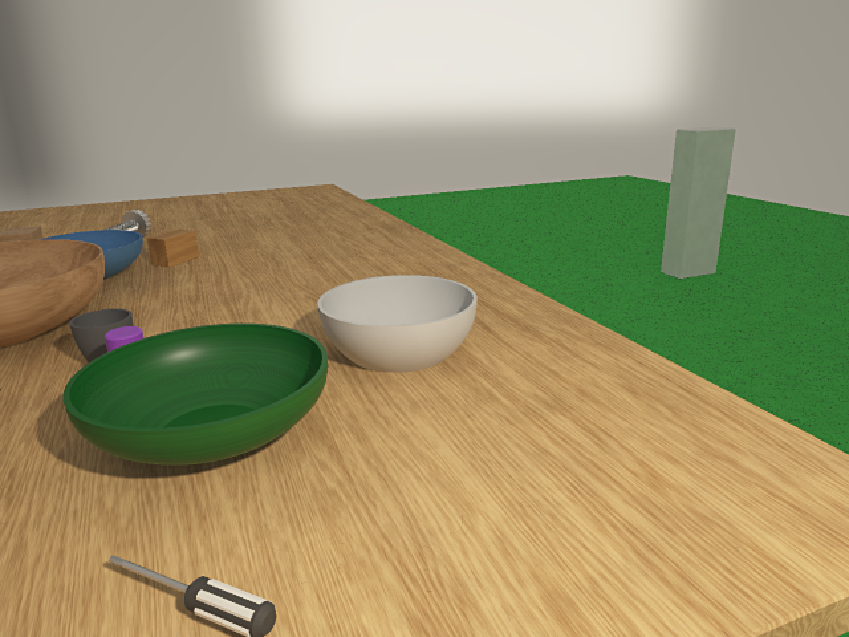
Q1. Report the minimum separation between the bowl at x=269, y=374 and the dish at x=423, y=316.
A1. 37mm

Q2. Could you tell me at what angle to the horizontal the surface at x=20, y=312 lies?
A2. 71 degrees

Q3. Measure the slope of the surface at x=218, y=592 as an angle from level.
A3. 8 degrees

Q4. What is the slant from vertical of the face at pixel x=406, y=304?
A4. 26 degrees

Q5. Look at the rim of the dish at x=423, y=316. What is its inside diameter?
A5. 140mm

